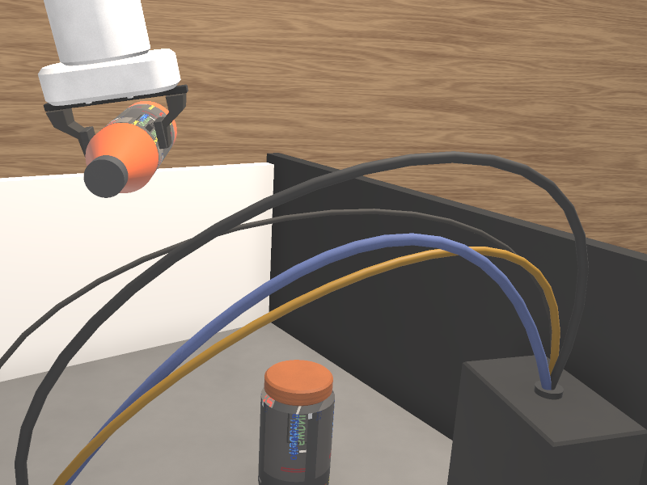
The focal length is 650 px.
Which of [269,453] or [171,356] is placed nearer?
[171,356]

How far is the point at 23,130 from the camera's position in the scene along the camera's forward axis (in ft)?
8.61

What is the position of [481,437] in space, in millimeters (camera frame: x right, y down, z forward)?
(130, 160, 535)

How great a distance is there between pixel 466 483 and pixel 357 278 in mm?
254

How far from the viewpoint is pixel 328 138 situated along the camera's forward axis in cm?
292.6

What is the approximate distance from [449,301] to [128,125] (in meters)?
0.36

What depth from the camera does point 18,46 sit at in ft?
8.32

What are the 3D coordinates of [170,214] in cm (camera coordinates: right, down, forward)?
(-19.6, -3.6, 83.7)

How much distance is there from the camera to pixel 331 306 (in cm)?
84.4

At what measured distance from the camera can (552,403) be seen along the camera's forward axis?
0.50 m

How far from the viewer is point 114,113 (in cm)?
268.7

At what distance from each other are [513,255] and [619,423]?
0.478ft

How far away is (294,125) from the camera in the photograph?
2.87 meters

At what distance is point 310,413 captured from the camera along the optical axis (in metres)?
0.56

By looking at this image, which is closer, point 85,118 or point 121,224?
point 121,224

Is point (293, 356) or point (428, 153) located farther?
point (293, 356)

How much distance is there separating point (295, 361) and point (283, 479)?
103mm
